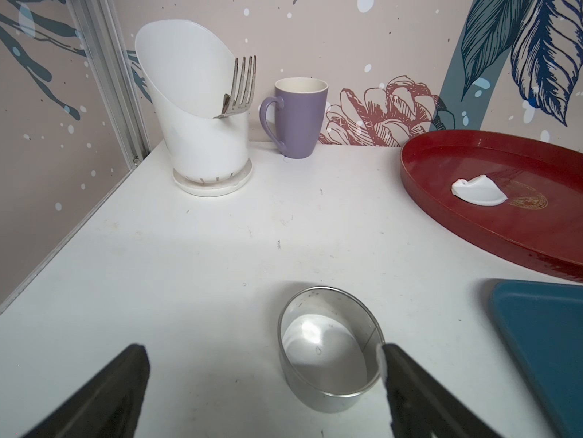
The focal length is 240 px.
**how far behind the point at (431, 324), depth-wise, is the point at (317, 39)?
A) 79 millimetres
B) 167 millimetres**
B

**Give an estimate of the distance between the point at (329, 334) and the point at (439, 231).
A) 41 millimetres
B) 189 millimetres
C) 88 millimetres
D) 403 millimetres**
B

**Could you estimate how far the point at (179, 257) is from the camera?
A) 527 millimetres
B) 248 millimetres
C) 2389 millimetres
D) 1122 millimetres**
B

**the depth at the point at (514, 120)?
A) 472 millimetres
B) 247 millimetres**
A

